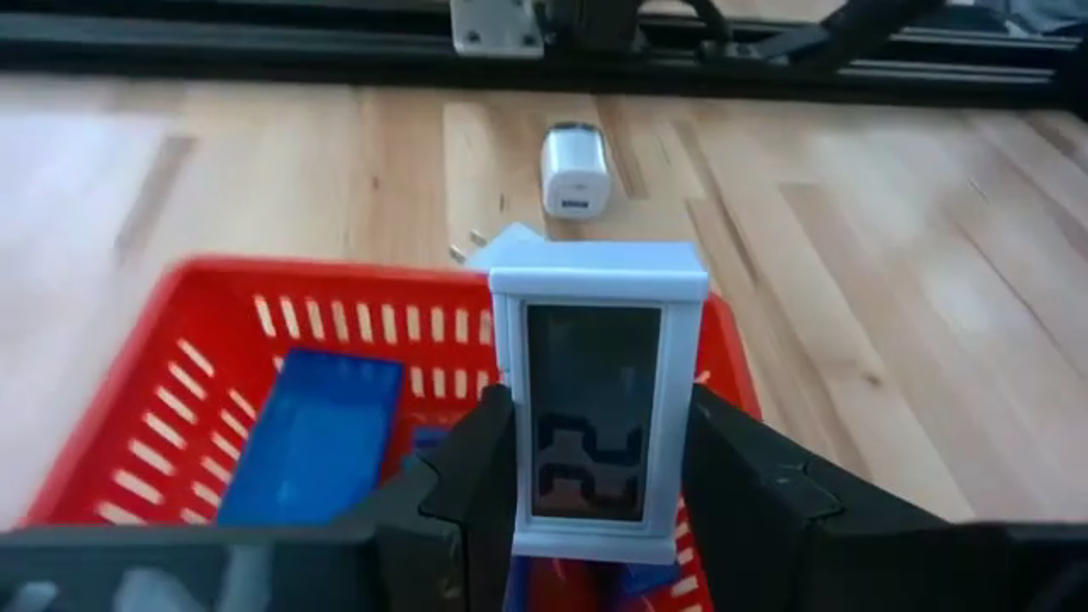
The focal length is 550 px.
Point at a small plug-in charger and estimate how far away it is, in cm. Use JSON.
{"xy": [575, 181], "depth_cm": 23.9}
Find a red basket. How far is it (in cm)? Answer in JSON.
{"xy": [235, 308], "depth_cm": 15.0}
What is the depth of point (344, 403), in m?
0.152
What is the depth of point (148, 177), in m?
0.238
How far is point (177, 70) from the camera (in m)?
0.283
